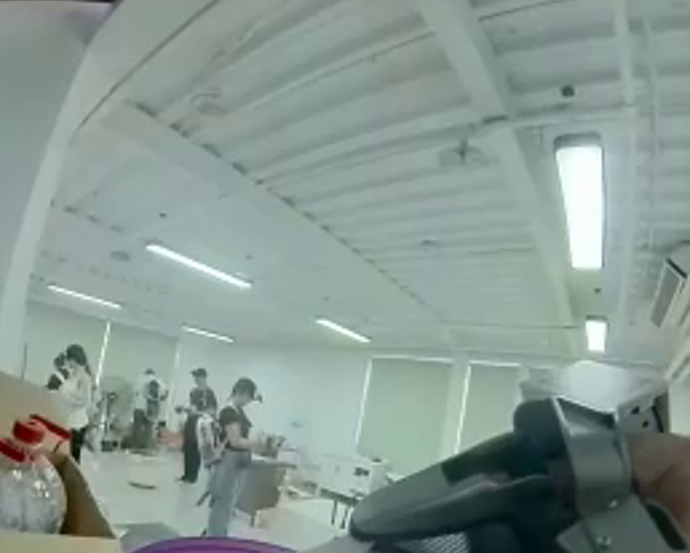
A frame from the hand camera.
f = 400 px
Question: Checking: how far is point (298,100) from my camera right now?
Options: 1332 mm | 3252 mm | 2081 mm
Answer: 2081 mm

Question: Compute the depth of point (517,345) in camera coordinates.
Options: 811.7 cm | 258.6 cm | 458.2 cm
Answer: 458.2 cm

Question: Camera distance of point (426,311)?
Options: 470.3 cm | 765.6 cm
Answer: 470.3 cm

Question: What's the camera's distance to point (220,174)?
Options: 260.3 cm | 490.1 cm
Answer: 260.3 cm

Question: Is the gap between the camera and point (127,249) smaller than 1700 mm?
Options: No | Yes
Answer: No

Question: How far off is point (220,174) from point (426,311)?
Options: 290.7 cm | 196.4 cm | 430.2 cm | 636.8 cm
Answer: 290.7 cm

